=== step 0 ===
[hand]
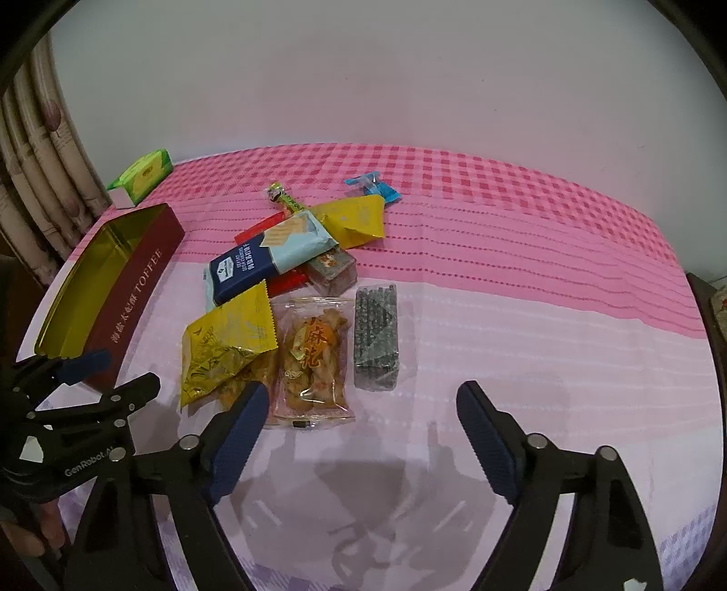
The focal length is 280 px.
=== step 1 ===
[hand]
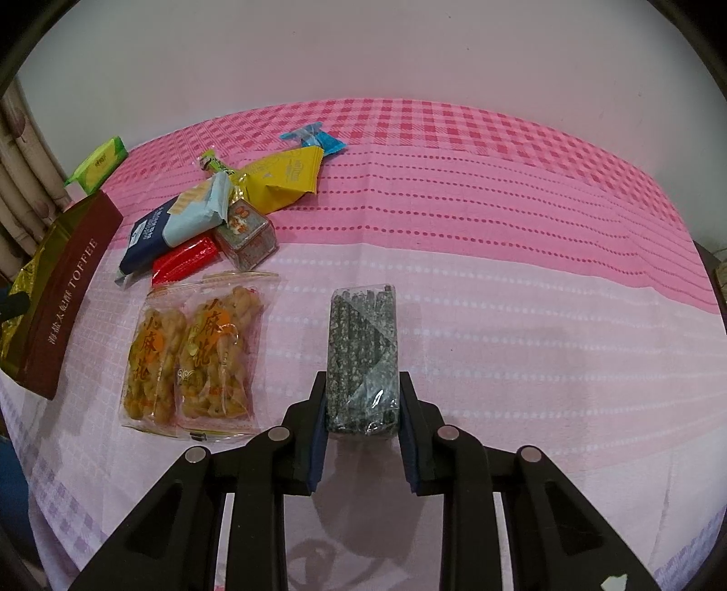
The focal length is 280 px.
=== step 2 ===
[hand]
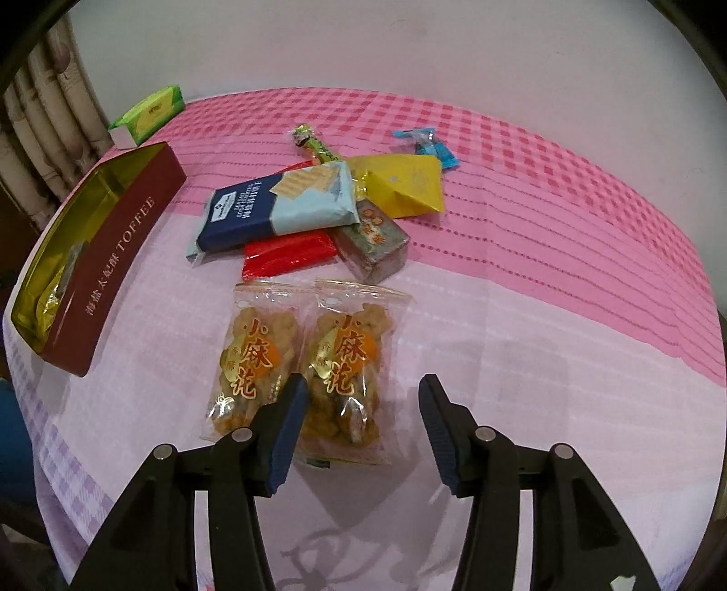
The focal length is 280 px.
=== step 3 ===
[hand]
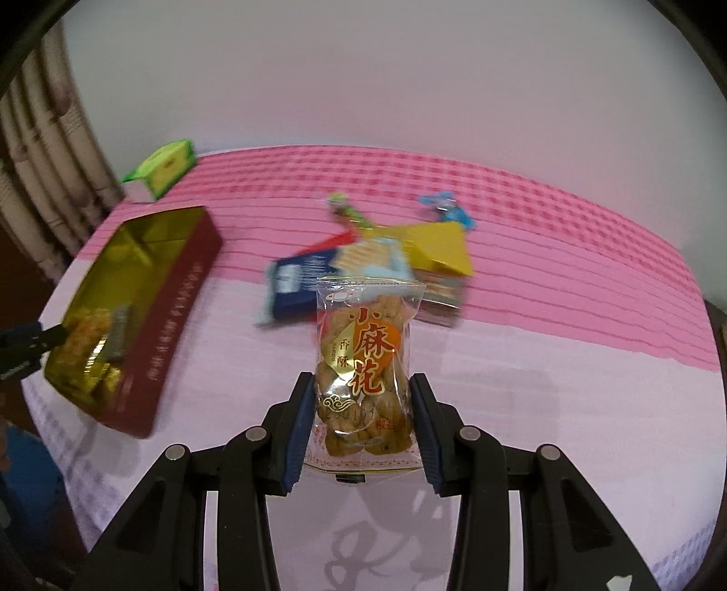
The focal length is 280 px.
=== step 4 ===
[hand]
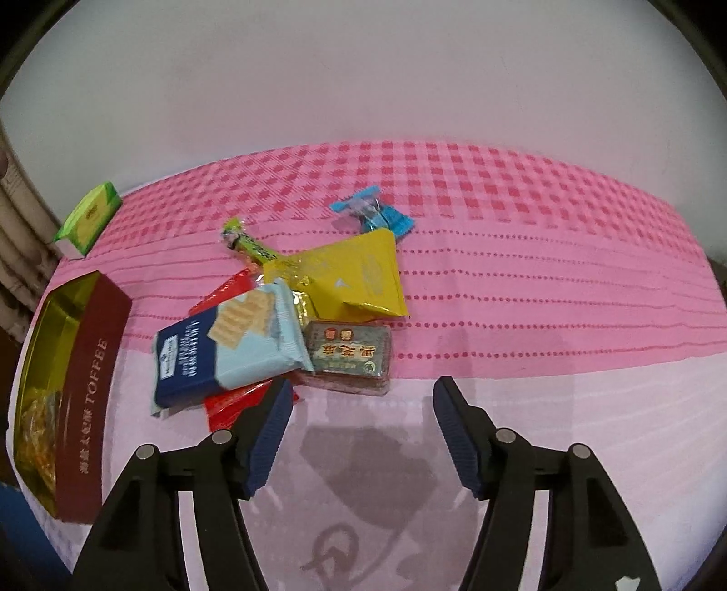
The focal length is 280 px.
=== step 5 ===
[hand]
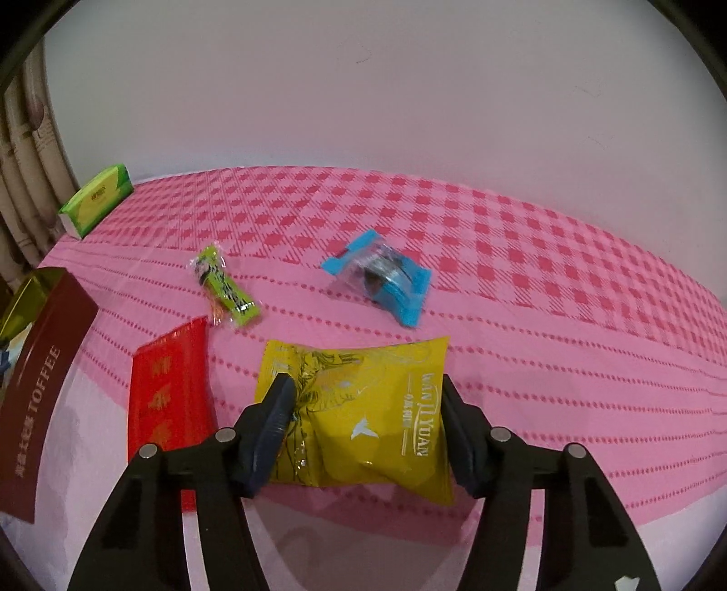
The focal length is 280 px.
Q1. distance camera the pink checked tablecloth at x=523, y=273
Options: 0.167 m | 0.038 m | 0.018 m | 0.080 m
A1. 0.167 m

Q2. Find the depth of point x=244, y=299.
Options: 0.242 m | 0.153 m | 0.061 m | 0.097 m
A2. 0.153 m

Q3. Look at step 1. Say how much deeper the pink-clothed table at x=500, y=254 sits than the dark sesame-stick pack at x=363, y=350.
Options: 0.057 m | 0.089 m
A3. 0.057 m

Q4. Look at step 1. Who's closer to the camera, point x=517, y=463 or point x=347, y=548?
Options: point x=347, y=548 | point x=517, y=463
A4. point x=517, y=463

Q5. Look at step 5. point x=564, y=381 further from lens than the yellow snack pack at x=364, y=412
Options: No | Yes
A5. Yes

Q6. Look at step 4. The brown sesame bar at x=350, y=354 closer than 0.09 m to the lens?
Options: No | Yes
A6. No

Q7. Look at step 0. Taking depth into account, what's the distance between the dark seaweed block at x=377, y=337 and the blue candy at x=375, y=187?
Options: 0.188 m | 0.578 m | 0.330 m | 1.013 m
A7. 0.188 m

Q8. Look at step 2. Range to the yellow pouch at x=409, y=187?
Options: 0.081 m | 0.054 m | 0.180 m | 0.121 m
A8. 0.180 m

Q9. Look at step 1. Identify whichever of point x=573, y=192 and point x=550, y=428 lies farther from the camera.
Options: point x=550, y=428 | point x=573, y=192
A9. point x=573, y=192

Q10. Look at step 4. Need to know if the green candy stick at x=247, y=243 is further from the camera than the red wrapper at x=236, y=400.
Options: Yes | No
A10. Yes

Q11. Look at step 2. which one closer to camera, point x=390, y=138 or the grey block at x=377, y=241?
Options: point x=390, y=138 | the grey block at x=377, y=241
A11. the grey block at x=377, y=241

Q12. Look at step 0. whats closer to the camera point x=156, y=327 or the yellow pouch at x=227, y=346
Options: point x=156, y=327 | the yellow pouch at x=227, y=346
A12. the yellow pouch at x=227, y=346

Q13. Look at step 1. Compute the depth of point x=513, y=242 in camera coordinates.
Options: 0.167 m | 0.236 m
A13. 0.167 m

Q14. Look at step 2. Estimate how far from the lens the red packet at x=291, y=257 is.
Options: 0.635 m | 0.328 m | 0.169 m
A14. 0.169 m

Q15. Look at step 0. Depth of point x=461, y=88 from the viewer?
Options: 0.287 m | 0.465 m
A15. 0.287 m

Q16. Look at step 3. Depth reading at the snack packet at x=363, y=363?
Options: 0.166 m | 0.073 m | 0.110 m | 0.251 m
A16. 0.110 m

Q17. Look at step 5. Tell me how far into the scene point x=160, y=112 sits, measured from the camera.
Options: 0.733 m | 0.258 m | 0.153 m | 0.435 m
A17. 0.258 m

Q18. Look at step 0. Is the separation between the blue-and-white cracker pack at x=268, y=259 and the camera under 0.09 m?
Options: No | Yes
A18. No

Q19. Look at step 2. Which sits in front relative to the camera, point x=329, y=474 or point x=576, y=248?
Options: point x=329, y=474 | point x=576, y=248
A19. point x=329, y=474

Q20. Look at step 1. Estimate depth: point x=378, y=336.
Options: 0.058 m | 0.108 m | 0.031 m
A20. 0.108 m

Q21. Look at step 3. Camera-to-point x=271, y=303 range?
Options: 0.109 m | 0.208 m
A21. 0.208 m

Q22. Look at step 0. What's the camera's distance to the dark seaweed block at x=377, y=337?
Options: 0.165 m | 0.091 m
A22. 0.165 m

